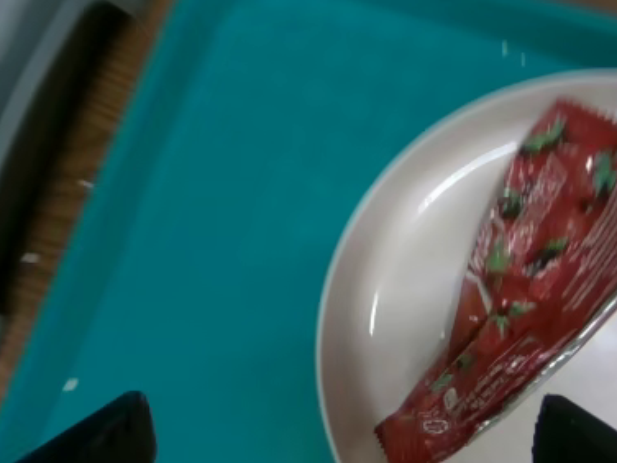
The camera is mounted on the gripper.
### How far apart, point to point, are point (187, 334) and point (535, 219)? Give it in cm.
14.9cm

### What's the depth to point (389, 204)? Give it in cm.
19.4cm

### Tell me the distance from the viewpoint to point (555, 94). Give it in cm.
17.6cm

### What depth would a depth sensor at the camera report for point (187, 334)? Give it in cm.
23.4cm

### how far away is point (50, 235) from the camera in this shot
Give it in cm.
26.2cm

